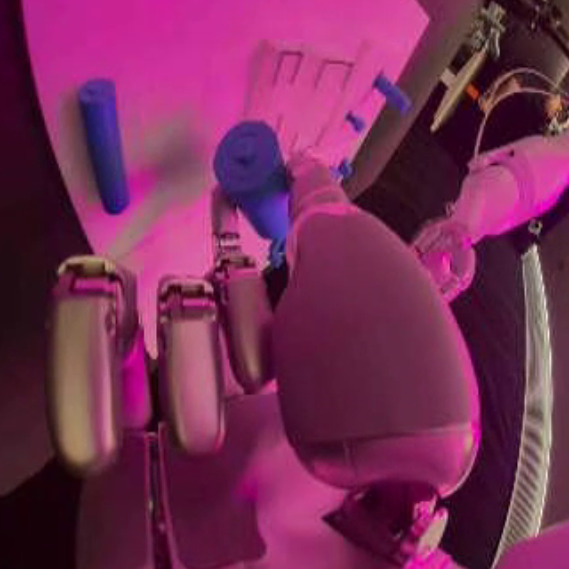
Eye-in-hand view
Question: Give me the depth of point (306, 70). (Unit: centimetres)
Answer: 12.2

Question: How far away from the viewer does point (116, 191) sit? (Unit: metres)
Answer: 0.085

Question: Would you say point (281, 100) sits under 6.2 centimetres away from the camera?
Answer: no

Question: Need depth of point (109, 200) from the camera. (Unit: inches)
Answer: 3.4

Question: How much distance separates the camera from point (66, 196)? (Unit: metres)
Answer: 0.084

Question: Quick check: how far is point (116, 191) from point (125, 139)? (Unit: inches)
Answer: 0.9

